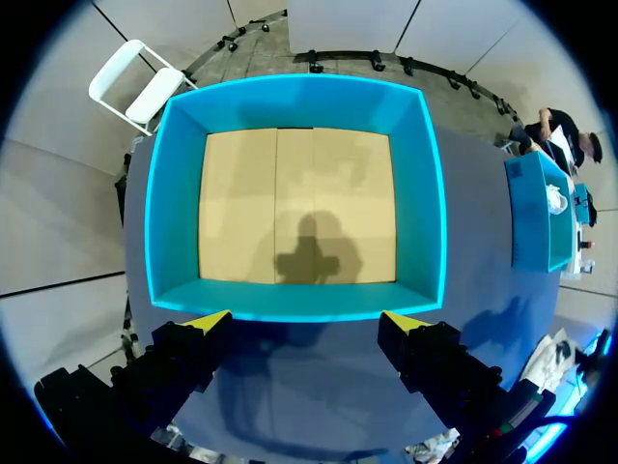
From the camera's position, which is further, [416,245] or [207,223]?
[207,223]

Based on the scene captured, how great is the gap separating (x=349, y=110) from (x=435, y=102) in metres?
1.57

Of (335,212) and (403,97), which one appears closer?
(403,97)

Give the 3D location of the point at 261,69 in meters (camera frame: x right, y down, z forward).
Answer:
(-0.346, -1.261, 1.126)

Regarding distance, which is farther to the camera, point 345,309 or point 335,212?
point 335,212

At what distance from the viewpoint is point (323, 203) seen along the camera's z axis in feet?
1.11

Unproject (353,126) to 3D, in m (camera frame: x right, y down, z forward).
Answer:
(0.084, -0.200, 0.324)

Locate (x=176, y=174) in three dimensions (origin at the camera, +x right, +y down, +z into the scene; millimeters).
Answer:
(-201, -96, 258)

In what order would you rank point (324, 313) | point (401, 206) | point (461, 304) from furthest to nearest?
point (461, 304) > point (401, 206) > point (324, 313)

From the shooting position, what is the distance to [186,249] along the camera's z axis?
0.30 m

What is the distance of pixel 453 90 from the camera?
3.730 ft

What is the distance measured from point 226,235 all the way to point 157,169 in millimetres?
166

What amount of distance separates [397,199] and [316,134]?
0.608 ft

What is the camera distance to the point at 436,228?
0.705ft

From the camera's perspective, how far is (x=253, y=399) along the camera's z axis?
0.34 meters

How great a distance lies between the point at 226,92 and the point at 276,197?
193mm

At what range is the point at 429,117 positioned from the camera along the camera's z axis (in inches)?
8.07

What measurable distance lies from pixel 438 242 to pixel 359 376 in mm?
317

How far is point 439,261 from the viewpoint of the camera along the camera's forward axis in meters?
0.21

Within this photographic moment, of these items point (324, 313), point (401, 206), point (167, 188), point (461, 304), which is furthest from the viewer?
point (461, 304)

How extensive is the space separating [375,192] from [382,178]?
32 mm

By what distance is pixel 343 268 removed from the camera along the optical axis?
1.113 ft

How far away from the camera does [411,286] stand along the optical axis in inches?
10.95
